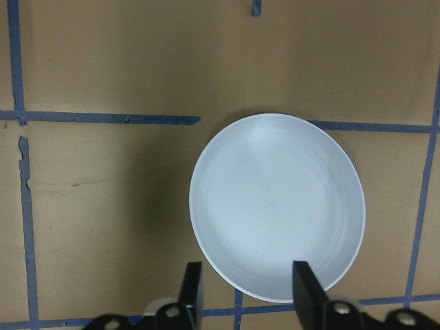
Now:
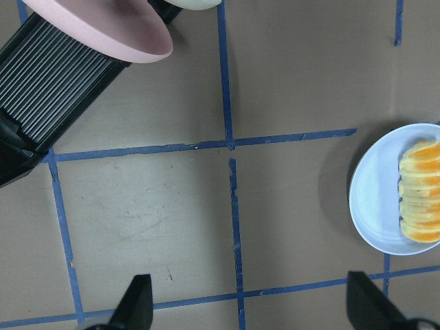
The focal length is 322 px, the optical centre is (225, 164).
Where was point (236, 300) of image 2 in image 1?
[28, 329]
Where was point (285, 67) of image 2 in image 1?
[99, 20]
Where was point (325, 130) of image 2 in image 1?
[157, 114]
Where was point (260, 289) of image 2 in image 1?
[64, 318]
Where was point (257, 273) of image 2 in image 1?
[61, 298]
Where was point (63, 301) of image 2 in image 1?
out of view
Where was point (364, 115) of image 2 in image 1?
[211, 100]
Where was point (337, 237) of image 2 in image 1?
[174, 257]
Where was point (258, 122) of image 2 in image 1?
[61, 91]
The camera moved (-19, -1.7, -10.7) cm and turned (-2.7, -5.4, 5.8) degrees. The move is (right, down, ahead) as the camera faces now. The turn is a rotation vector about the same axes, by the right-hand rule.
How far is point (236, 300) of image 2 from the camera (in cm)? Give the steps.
Match in image 1: (28, 329)
Lens distortion: small
Corrected for the turn = (28, 329) rotated by (2.7, 5.4, -5.8) degrees = (87, 319)
Parallax in x = 87 - 236 = -149 px
Pixels from centre = 87 - 225 = -138 px
Depth = (focal length * move right - pixels from centre * move ahead) / parallax = (322 * (-19) - (-138) * (-10.7)) / (-149) = (-6118 - 1476.6) / (-149) = -7594.6 / (-149) = 51.0 cm
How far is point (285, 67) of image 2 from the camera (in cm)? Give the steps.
Match in image 1: (99, 20)
Lens distortion: small
Corrected for the turn = (99, 20) rotated by (2.7, 5.4, -5.8) degrees = (116, 19)
Parallax in x = 116 - 285 = -169 px
Pixels from centre = 116 - 225 = -109 px
Depth = (focal length * move right - pixels from centre * move ahead) / parallax = (322 * (-19) - (-109) * (-10.7)) / (-169) = (-6118 - 1166.3) / (-169) = -7284.3 / (-169) = 43.1 cm
